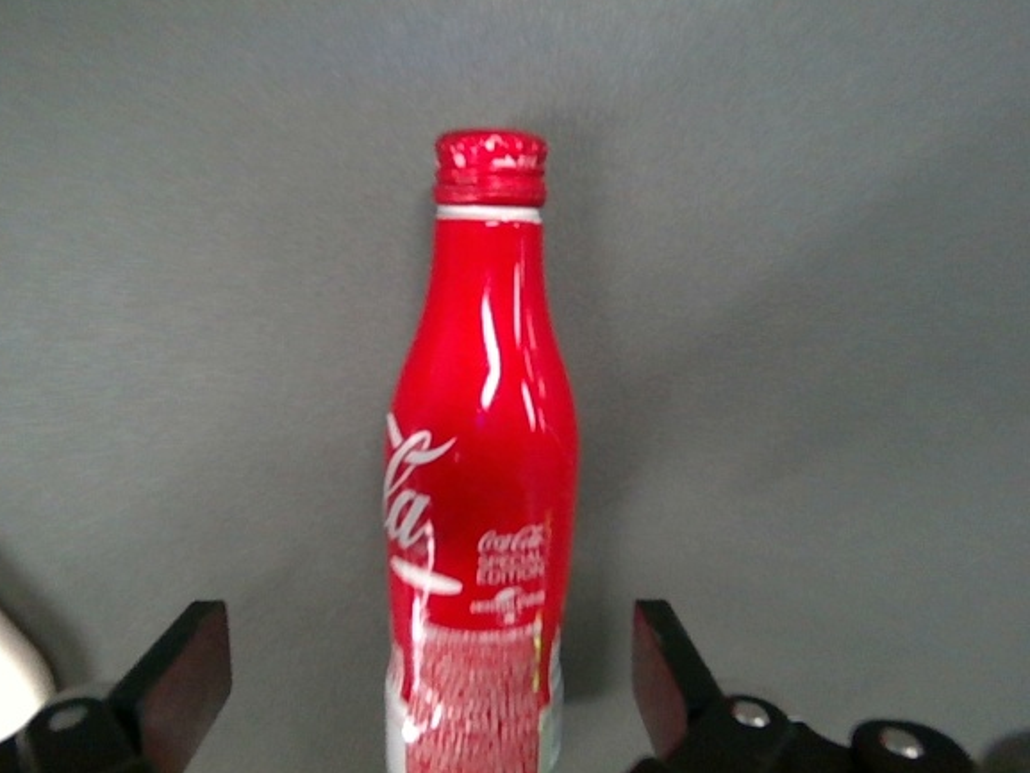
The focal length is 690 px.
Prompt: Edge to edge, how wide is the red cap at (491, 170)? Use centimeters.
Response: 1.7 cm

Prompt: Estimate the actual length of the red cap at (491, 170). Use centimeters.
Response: 2.5 cm

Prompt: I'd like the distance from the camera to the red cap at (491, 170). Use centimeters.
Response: 15.7 cm

